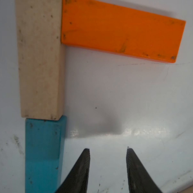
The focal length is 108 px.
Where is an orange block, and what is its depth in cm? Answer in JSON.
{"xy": [123, 32], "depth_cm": 7.9}
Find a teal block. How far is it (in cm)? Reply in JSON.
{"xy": [44, 155], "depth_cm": 9.6}
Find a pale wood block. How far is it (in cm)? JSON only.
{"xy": [40, 58], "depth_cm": 7.8}
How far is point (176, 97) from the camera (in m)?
0.11
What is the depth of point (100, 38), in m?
0.08
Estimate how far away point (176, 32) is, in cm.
8.1
